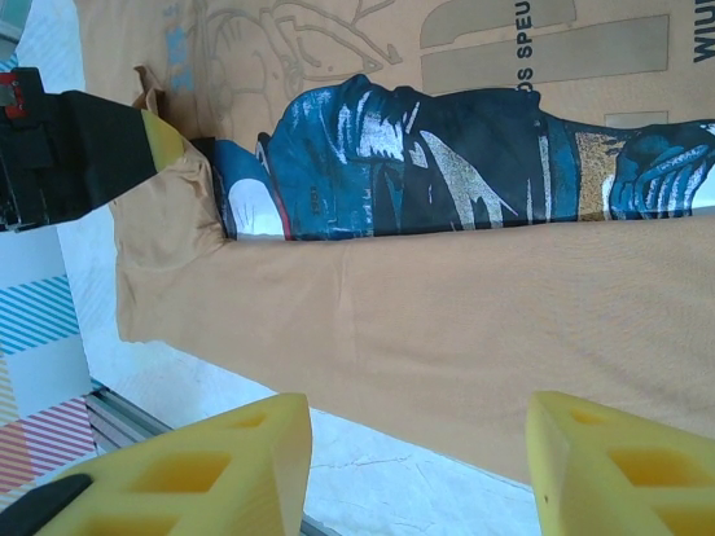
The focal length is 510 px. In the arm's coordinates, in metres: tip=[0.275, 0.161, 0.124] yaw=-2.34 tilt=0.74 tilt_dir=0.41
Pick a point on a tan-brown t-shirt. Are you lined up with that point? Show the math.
Tan-brown t-shirt: at (637, 18)
Where the gripper would land, going straight down: (625, 274)
Gap right in the picture ≈ -0.001 m
Gap up in the picture ≈ 0.086 m
Picture right, in the arm's axes = (cos(yaw), sin(yaw)) = (cos(-2.34), sin(-2.34)) = (-0.696, -0.718)
Picture up, in the arm's axes = (-sin(yaw), cos(yaw)) = (0.718, -0.696)
Move = gap right × picture right + gap up × picture up = -0.001 × (-0.696, -0.718) + 0.086 × (0.718, -0.696) = (0.062, -0.059) m
Target = tip + move = (0.275, 0.161) + (0.062, -0.059) = (0.337, 0.102) m
Length of the move = √(0.062² + (-0.059)²) = 0.086 m
Lined up (within 0.02 m)? 0.086 ≥ 0.02, so no
